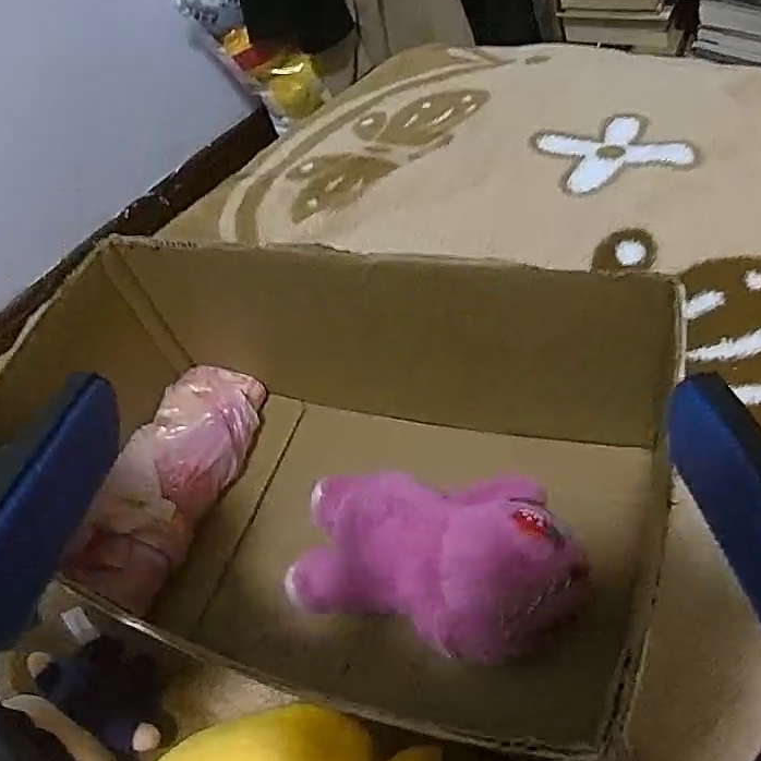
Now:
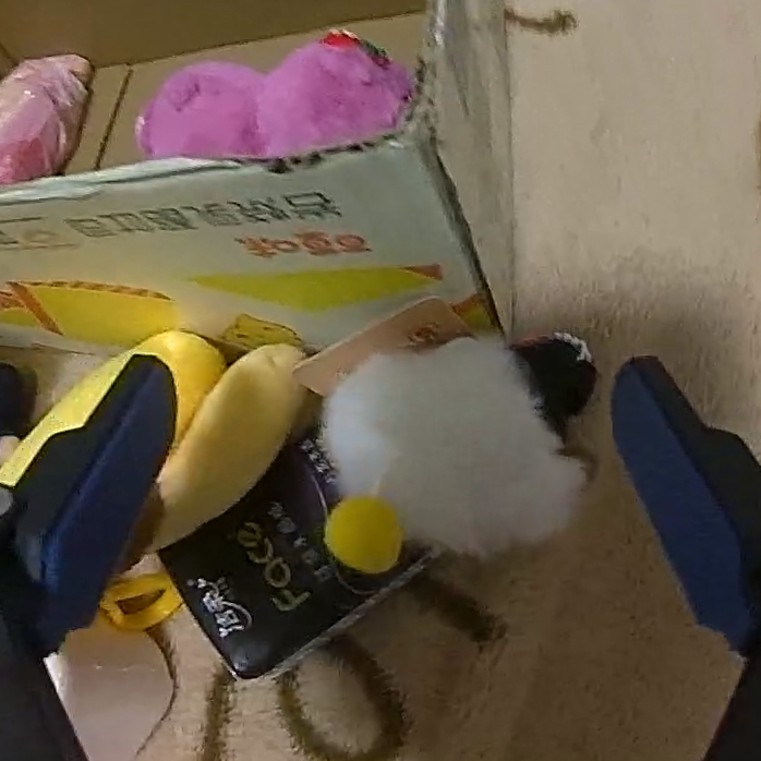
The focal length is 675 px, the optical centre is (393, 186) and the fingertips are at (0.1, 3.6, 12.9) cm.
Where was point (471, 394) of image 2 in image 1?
out of view
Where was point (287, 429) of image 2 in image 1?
out of view
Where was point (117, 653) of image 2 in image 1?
out of view
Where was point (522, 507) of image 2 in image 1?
out of view
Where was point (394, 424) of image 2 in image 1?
out of view
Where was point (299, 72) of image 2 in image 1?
[487, 536]
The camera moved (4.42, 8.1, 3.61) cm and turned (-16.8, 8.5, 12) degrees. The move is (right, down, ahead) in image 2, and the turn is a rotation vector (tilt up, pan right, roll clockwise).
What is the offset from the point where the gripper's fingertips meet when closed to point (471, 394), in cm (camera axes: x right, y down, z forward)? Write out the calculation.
Same point in image 1: out of view, so can't triangulate
Depth by eye ~ 13.5 cm
Right of the camera = (x - centre x) * depth / focal length = (471 - 393) * 13.5 / 675 = 1.6 cm
Down from the camera = (y - centre y) * depth / focal length = (394 - 186) * 13.5 / 675 = 4.2 cm
From the fingertips = (right, down, depth) - fingertips = (1.6, 4.2, 13.5) - (0.1, 3.6, 12.9) = (1.5, 0.6, 0.6) cm
Between the fingers? yes
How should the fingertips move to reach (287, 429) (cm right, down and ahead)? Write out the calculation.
Same point in image 1: out of view, so can't triangulate
Depth by eye ~ 15.8 cm
Right of the camera ~ -2.6 cm
Down from the camera ~ 6.0 cm
From the fingertips = (right, down, depth) - fingertips = (-2.6, 6.0, 15.8) - (0.1, 3.6, 12.9) = (-2.7, 2.4, 2.9) cm
Between the fingers? no
